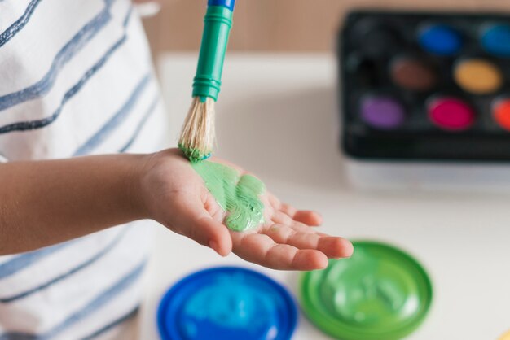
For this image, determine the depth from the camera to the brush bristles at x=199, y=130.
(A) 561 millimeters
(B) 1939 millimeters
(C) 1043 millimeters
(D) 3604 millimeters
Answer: A
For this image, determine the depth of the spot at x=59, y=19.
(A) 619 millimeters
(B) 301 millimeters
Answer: A
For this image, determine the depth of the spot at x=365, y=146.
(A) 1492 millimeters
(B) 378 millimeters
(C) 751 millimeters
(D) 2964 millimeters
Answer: C
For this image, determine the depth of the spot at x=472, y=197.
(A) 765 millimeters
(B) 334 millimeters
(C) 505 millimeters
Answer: A
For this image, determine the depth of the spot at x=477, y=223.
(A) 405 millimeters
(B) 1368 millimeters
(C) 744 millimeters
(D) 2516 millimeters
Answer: C
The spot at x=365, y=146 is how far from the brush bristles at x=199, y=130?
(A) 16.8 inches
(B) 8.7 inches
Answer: B
